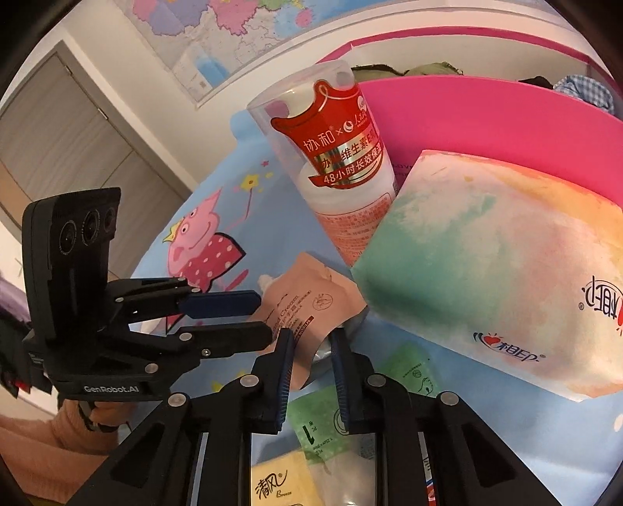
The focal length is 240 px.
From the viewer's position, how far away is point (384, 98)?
9.4 centimetres

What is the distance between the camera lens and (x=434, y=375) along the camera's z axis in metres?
0.097

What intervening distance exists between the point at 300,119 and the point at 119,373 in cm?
12.2

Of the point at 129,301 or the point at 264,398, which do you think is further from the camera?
the point at 129,301

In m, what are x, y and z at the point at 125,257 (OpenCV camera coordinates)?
(-1.052, -0.096, 1.043)

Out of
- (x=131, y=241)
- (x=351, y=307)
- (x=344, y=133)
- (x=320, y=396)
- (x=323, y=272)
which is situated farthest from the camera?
(x=131, y=241)

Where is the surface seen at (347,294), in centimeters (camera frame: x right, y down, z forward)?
(1.9, 1.1, 13.2)

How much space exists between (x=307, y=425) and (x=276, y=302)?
0.081m

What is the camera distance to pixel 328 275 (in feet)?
0.479

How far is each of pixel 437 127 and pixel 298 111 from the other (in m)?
0.076

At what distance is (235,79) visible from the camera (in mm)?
369

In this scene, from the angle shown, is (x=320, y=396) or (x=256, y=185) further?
(x=256, y=185)

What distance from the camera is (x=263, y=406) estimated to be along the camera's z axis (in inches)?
2.70

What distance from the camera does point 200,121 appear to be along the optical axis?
1.960 feet

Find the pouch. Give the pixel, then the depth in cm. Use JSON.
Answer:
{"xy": [311, 307], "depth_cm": 13.1}

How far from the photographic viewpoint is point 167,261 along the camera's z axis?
0.295 metres

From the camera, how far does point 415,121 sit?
0.317 ft
